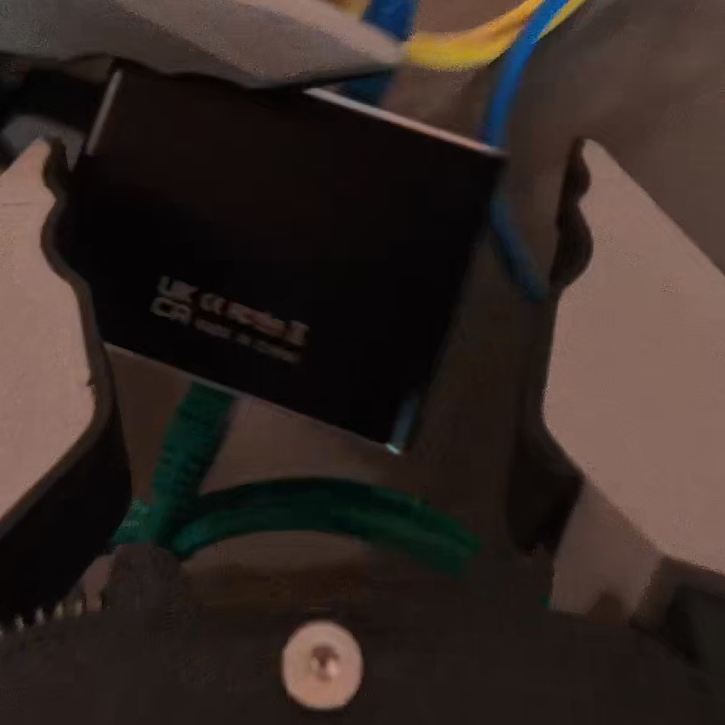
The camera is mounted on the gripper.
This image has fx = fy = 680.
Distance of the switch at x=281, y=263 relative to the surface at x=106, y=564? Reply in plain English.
In the real scene, the surface at x=106, y=564 and the switch at x=281, y=263 are separated by 13.2 cm, point to point.
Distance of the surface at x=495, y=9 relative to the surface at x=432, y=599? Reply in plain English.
In the real scene, the surface at x=432, y=599 and the surface at x=495, y=9 are separated by 18.1 cm, point to point.
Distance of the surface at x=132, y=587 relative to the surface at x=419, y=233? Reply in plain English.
In the real scene, the surface at x=419, y=233 and the surface at x=132, y=587 are separated by 7.6 cm, point to point.
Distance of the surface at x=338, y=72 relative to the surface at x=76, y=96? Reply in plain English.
In the real scene, the surface at x=76, y=96 and the surface at x=338, y=72 are separated by 7.9 cm, point to point.
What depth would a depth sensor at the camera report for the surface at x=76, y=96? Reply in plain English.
From the viewpoint of this photo, the surface at x=76, y=96 is 15.6 cm away.
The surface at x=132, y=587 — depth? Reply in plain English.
The surface at x=132, y=587 appears at a camera distance of 6.3 cm.
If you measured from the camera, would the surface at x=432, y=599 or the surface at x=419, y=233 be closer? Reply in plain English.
Of the surface at x=419, y=233 and the surface at x=432, y=599, the one nearer the lens is the surface at x=419, y=233.
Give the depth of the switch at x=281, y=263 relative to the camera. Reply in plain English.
In camera coordinates, the switch at x=281, y=263 has a depth of 12.2 cm.
